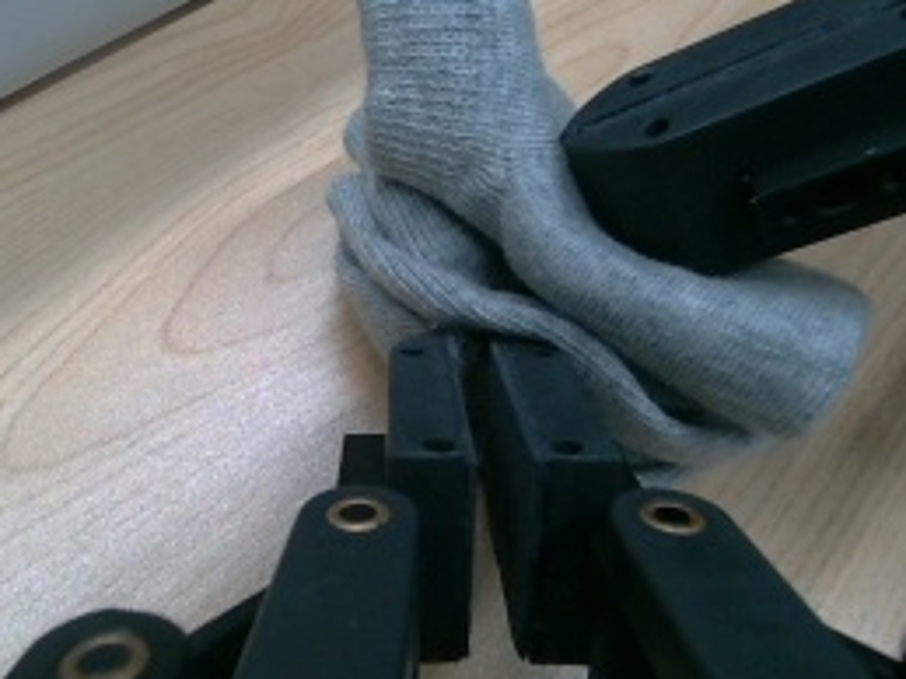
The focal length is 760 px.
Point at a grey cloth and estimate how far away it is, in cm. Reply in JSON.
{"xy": [711, 358], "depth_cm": 8.7}
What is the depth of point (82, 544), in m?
0.104
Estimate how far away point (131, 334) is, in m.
0.123
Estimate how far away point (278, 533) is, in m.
0.107
